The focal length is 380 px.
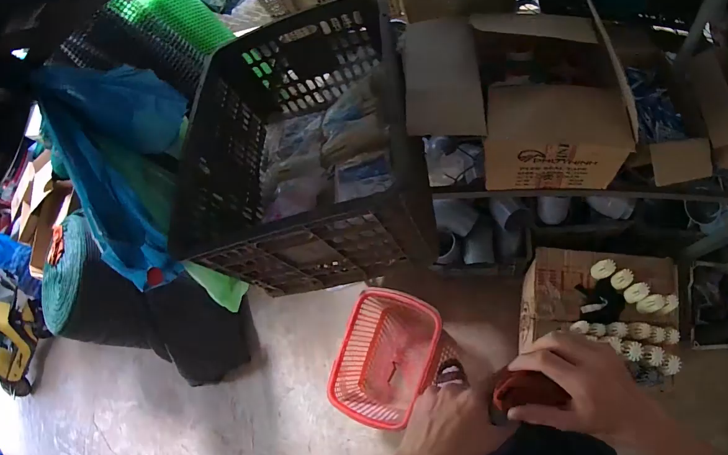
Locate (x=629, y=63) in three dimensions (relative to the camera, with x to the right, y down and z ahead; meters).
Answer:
(0.532, -0.380, 0.613)

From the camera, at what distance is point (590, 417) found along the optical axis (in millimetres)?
265

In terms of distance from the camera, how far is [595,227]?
993 millimetres

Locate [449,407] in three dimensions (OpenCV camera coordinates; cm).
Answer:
(7.4, 16.1, 30.9)

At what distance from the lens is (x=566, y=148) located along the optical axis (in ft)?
1.613

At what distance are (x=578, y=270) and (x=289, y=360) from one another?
1187 millimetres

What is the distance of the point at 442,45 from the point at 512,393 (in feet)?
1.852

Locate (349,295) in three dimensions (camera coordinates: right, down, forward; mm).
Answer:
(-62, 270, 1514)

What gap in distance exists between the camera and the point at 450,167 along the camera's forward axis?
762 millimetres

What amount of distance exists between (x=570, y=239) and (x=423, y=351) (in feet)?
2.309

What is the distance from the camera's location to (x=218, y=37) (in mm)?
1434

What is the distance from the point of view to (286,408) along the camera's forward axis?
1492mm

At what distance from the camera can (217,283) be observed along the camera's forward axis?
0.576m

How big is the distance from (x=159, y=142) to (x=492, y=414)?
0.536m

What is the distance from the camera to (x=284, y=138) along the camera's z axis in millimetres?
791

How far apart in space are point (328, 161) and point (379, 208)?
0.184m

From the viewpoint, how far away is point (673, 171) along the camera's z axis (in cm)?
49.2
